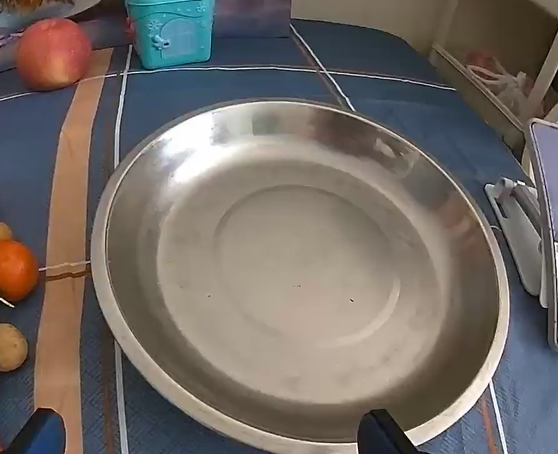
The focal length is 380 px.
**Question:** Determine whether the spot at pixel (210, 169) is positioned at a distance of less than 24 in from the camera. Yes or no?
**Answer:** yes

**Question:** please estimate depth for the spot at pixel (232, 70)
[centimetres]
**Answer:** Its depth is about 35.2 cm.

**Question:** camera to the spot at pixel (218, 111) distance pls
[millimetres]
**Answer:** It's roughly 248 mm from the lens.

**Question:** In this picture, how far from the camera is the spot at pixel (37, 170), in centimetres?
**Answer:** The spot at pixel (37, 170) sits about 23.2 cm away.

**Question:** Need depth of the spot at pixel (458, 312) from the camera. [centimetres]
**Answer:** Looks like 20.7 cm.

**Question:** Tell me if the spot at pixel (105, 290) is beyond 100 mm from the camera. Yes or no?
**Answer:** yes

